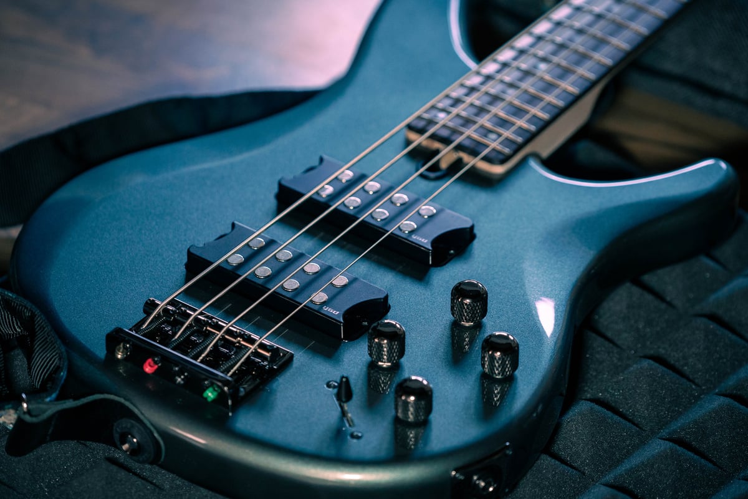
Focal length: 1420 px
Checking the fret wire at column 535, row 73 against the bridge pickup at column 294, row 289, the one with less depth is the bridge pickup.
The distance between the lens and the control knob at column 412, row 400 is 634 mm.
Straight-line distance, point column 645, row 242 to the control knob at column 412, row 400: 221 mm.
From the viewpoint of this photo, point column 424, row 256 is 742 mm away.
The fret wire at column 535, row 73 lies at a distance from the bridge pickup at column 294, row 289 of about 264 mm.
